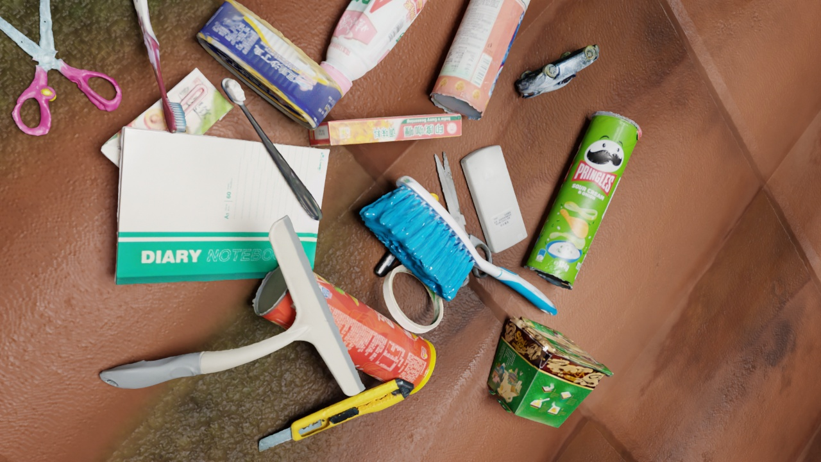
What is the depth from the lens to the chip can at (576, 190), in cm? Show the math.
Edge pixels: (620, 115), (546, 280)
Physical size across the line of sight ≈ 24.4 cm
Size in pixels = sqrt((620 - 546)^2 + (280 - 115)^2) = 181 px
Focal length ≈ 590 px
Depth = focal length * physical size / size in pixels = 590 * 24.4 / 181 = 79.5 cm
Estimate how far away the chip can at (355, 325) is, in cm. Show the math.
Edge pixels: (262, 281), (431, 374)
Physical size across the line of sight ≈ 21.8 cm
Size in pixels = sqrt((431 - 262)^2 + (374 - 281)^2) = 193 px
Depth = focal length * physical size / size in pixels = 590 * 21.8 / 193 = 66.6 cm
